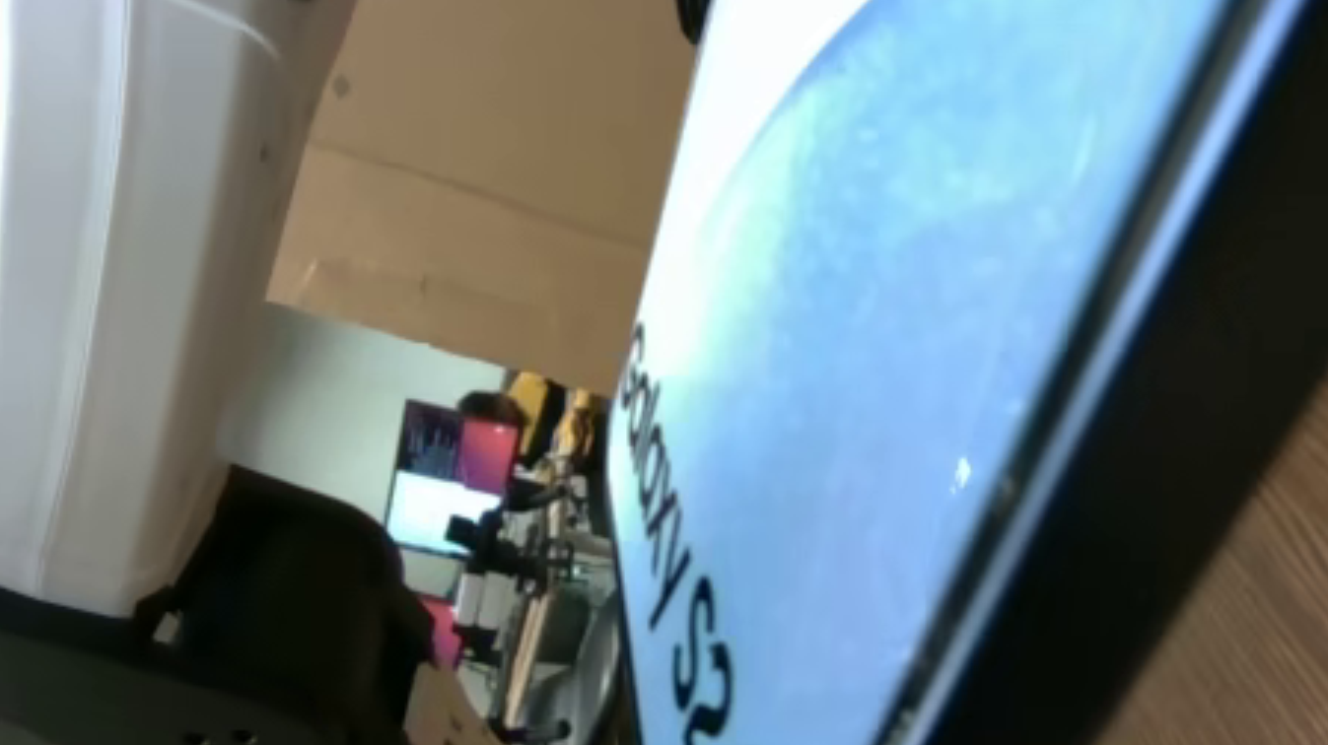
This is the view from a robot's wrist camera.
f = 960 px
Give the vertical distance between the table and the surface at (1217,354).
Its height is 24.4 centimeters.
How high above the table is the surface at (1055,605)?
It's 24.4 centimeters up.
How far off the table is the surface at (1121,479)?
Its height is 24.4 centimeters.
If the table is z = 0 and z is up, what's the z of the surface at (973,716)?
It's 24.5 centimeters up.
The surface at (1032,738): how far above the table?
Its height is 24.2 centimeters.
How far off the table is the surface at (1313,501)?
Its height is 0.0 centimeters.
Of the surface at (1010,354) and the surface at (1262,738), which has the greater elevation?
It's the surface at (1010,354).
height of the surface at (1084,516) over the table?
It's 24.5 centimeters up.
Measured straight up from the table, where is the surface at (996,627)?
Its height is 24.6 centimeters.
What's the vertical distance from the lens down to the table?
The camera is at 26.5 centimeters.
